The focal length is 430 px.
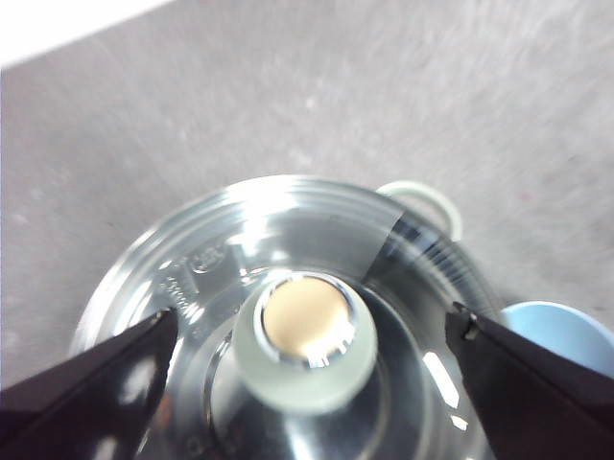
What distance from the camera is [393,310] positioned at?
1.074ft

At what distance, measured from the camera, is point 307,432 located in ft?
1.037

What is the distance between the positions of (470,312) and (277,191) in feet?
0.635

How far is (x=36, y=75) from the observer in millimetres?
537

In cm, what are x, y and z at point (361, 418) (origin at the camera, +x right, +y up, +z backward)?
(3.5, -13.9, -32.3)

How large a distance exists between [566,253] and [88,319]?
421mm

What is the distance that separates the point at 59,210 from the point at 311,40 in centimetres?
37.4

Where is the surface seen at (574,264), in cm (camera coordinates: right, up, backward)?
(25.3, -3.3, -42.7)

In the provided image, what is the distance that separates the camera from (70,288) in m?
0.397

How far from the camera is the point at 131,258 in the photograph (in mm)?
261

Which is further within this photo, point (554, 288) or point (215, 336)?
point (554, 288)

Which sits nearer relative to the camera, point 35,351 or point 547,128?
point 35,351

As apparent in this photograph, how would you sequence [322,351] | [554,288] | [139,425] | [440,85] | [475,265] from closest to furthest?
[139,425] < [322,351] < [475,265] < [554,288] < [440,85]

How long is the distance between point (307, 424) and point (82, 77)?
485 millimetres

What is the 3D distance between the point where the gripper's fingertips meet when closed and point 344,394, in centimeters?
8.1

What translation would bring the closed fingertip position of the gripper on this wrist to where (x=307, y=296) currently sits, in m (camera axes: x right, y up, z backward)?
(-0.003, -0.003, -0.064)

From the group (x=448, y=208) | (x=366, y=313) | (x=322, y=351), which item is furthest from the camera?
(x=448, y=208)

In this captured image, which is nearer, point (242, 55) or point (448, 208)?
point (448, 208)

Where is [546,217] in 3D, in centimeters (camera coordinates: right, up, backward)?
(24.1, 1.4, -45.5)

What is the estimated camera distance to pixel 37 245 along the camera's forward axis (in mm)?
418

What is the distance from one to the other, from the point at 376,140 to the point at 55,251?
351 millimetres

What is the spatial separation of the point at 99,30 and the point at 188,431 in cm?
53.5

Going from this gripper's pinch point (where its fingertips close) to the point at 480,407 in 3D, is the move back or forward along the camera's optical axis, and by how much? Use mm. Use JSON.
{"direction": "back", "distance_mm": 20}

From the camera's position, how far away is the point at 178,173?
0.465 metres

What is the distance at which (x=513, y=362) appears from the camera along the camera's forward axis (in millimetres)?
96

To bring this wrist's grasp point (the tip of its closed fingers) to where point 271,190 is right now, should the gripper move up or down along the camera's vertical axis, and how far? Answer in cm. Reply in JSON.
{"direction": "up", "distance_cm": 5.4}

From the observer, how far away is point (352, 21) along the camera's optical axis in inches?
24.01
